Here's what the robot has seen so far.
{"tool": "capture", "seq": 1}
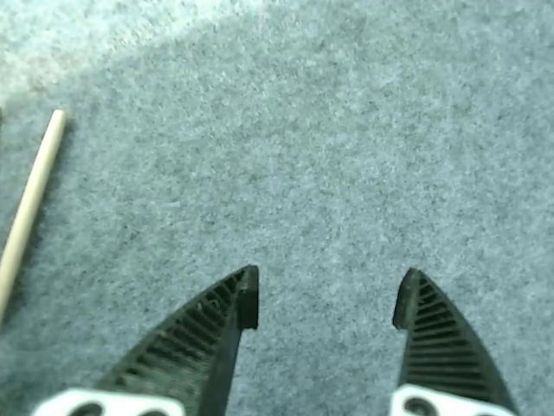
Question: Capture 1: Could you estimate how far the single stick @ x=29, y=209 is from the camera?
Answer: 14.0 centimeters

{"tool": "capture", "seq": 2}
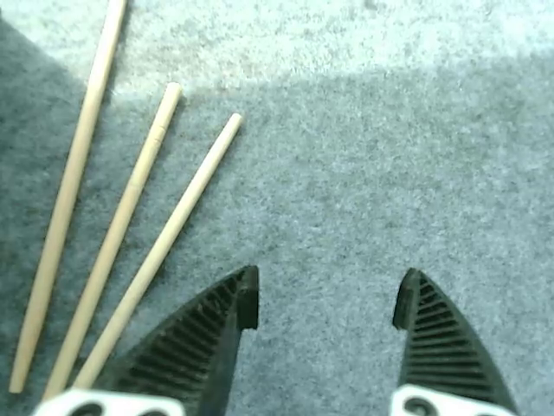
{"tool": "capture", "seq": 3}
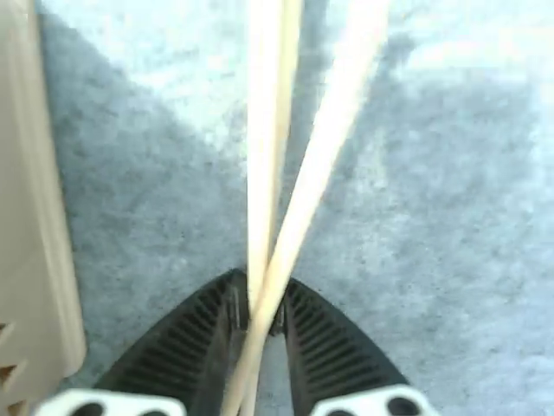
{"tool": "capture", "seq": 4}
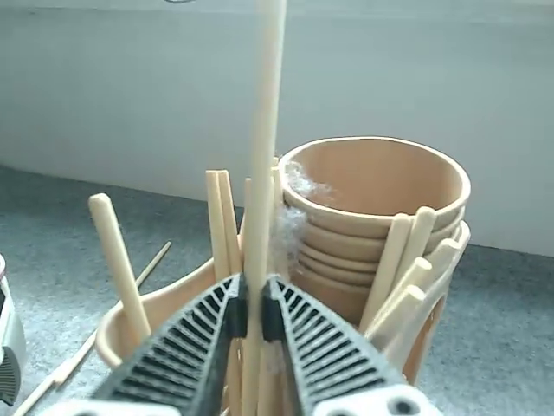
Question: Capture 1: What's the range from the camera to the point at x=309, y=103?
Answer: 17.4 centimeters

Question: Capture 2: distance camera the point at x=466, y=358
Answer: 8.6 centimeters

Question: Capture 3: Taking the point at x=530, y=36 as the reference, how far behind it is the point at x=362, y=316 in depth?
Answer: 4.5 centimeters

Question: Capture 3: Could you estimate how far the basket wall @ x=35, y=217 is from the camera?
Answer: 11.6 centimeters

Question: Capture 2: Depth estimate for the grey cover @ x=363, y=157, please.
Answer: 17.2 centimeters

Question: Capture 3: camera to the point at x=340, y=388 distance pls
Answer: 8.3 centimeters

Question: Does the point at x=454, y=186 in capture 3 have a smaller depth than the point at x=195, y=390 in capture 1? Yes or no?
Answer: No

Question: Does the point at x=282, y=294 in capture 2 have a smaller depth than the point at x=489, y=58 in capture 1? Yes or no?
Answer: Yes

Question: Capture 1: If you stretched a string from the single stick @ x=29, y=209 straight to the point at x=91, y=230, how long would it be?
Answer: 2.1 centimeters

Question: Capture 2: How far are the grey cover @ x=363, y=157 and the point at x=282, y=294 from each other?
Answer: 6.9 centimeters

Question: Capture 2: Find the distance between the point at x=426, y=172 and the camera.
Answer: 17.5 centimeters

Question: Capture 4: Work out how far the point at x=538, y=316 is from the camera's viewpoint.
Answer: 47.7 centimeters

